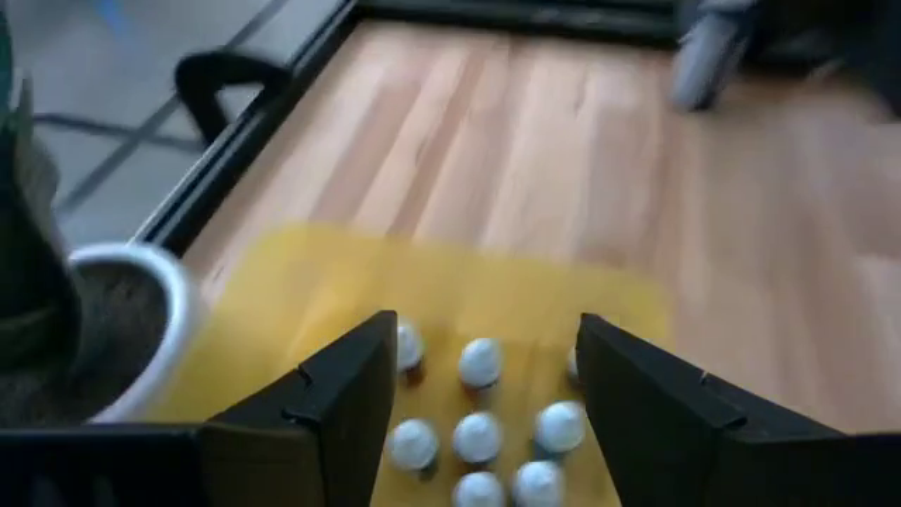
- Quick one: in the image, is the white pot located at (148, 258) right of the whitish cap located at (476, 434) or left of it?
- Left
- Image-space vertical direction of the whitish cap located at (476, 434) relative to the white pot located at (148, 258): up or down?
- Down
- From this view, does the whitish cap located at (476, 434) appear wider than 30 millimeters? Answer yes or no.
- No
